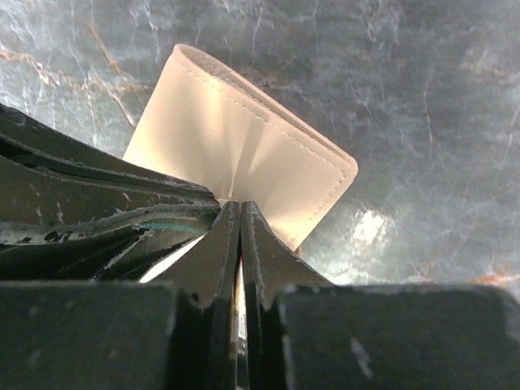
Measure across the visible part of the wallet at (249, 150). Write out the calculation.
Actual size ≈ 8.2 cm
Endpoints: (150, 98), (338, 198)
Size in the image = √((338 − 150)² + (198 − 98)²) = 213 px
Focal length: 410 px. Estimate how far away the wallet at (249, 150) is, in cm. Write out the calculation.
Depth = focal length × actual size ÷ size in the image = 410 × 8.2 ÷ 213 = 15.8 cm
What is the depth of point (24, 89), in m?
0.190
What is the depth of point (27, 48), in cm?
18.1
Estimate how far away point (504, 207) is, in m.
0.135
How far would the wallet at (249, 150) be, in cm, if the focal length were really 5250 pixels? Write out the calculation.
Depth = focal length × actual size ÷ size in the image = 5250 × 8.2 ÷ 213 = 202.1 cm
